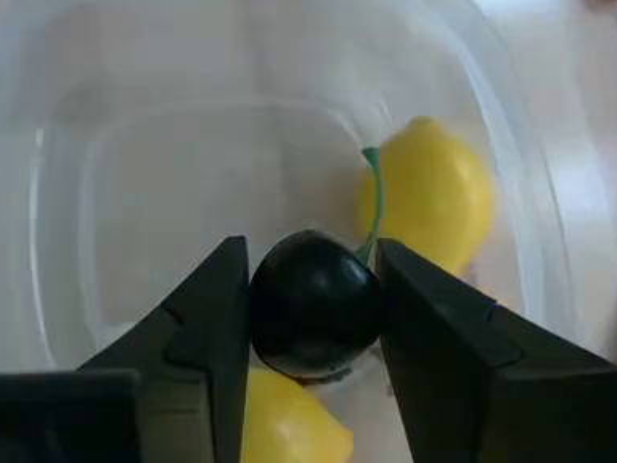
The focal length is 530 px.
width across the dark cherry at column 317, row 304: 2.5 centimeters
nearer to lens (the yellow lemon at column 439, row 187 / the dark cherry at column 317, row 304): the dark cherry
